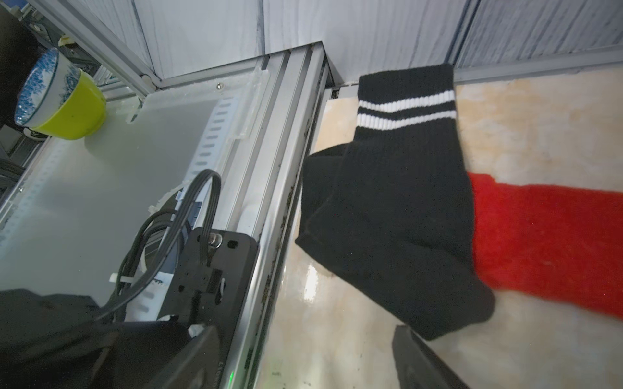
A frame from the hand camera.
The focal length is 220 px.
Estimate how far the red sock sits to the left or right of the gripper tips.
right by 4.8 in

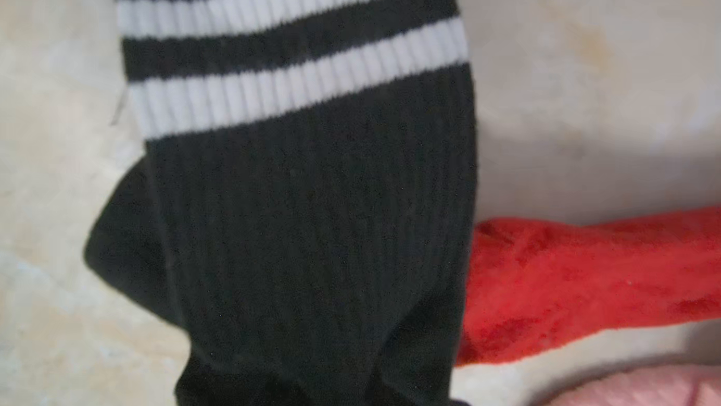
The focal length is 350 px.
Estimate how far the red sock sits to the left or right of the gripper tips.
right by 3.0 in

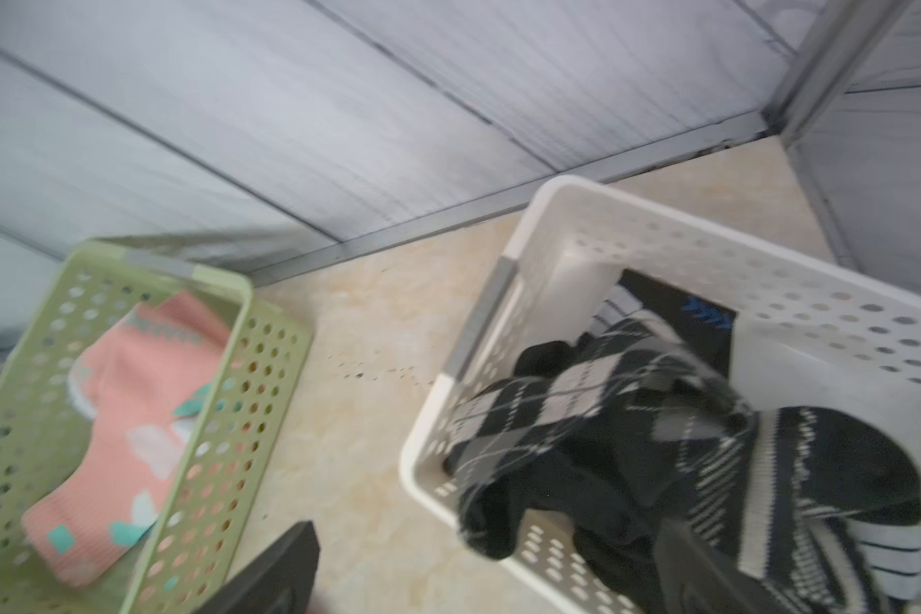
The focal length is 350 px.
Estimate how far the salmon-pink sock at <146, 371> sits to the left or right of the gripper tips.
left by 10.2 in

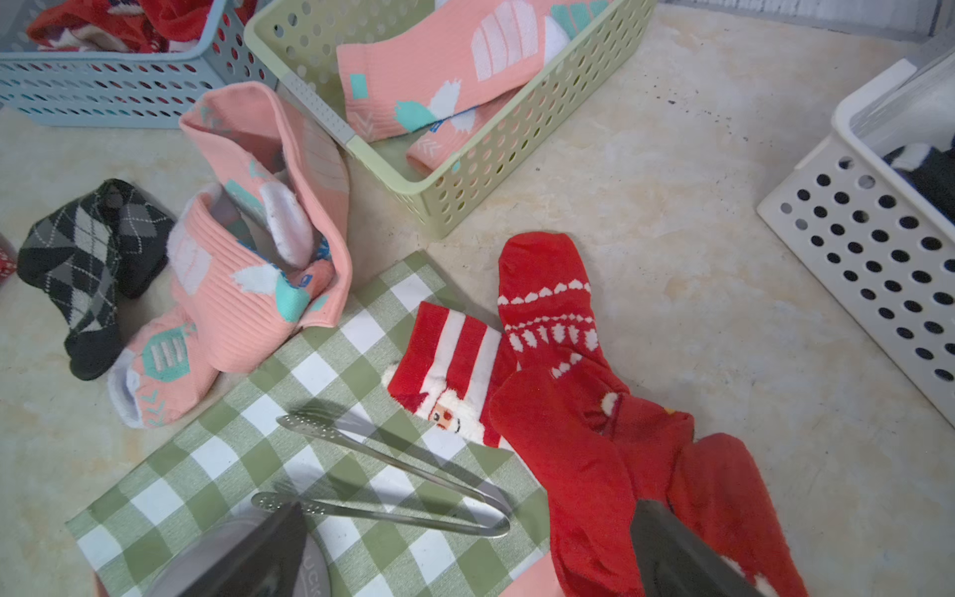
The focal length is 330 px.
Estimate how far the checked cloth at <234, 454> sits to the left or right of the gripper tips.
left by 7.2 in

